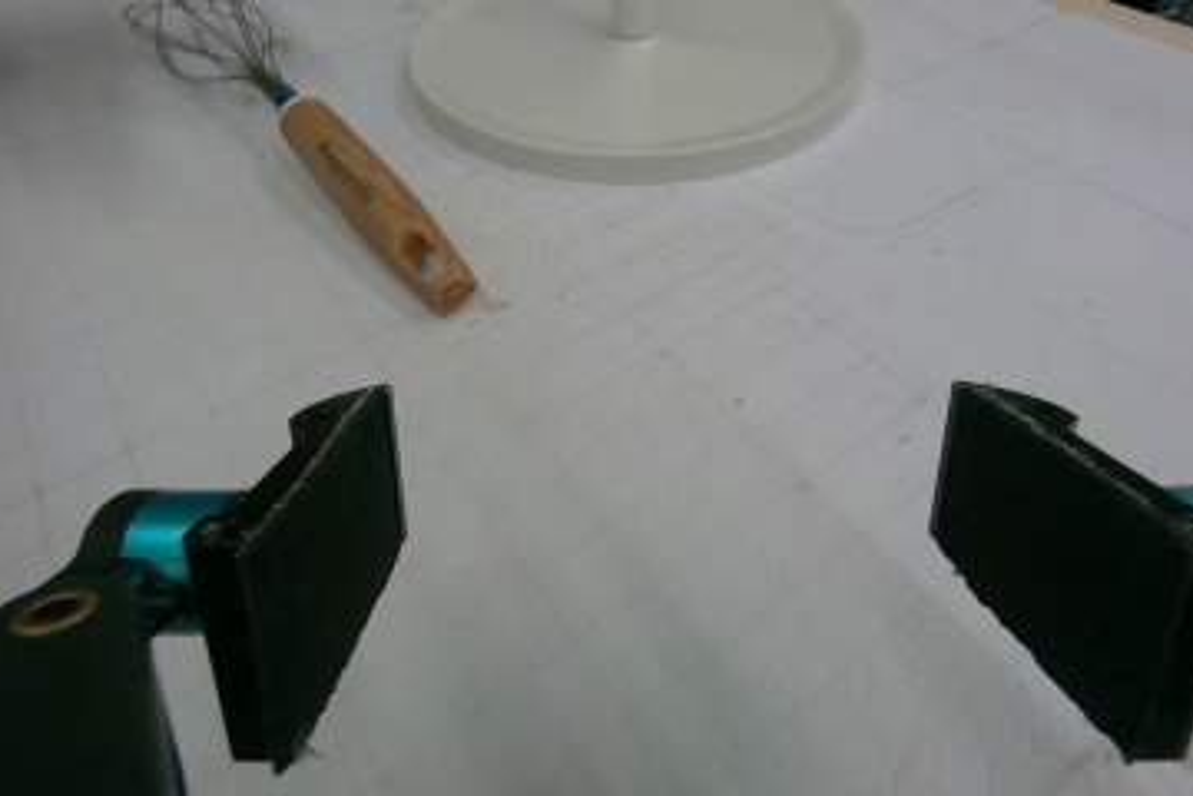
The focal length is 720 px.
Operator: If the wooden handle at (372,197) must end up exactly halfway across the photo, which way does it travel, left or right?
[A] right
[B] left
Robot: A
Operator: Applying a synthetic depth-of-field filter focused right near the lens, which would lose less detail, the wooden handle at (372,197) or the whisk at (210,38)?
[A] the whisk
[B] the wooden handle
Robot: B
Operator: Which vertical line of a 3x3 composition grid lies farther from the whisk at (210,38): left or right?
[A] left
[B] right
Robot: B
